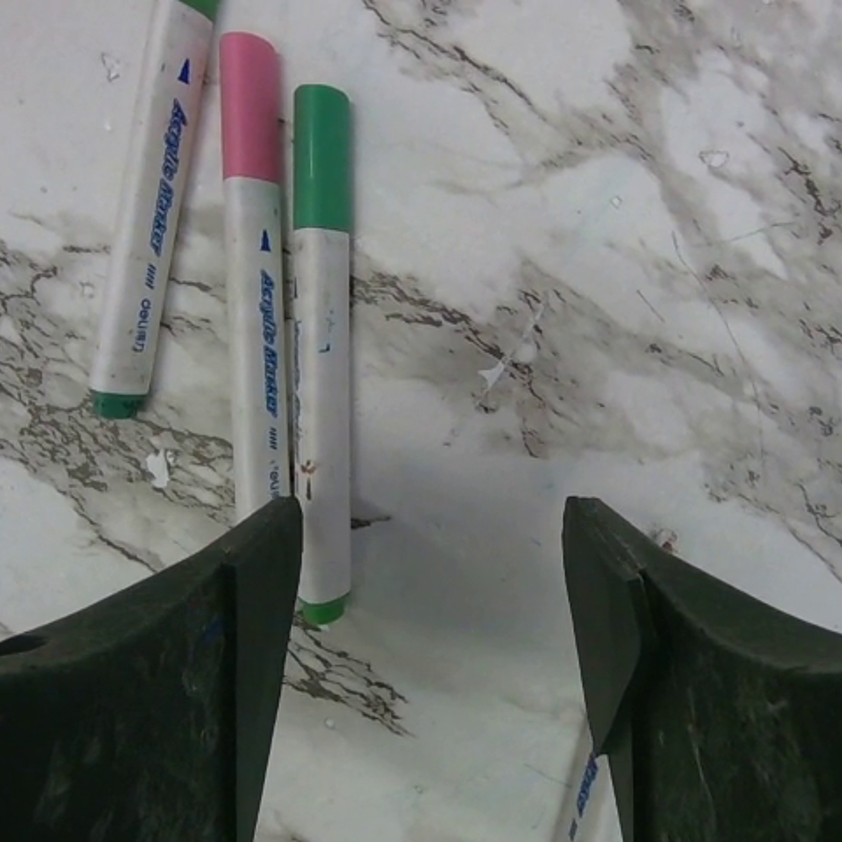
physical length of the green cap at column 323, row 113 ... 30 millimeters
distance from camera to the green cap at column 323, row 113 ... 150 millimeters
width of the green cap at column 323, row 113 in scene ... 12 millimeters
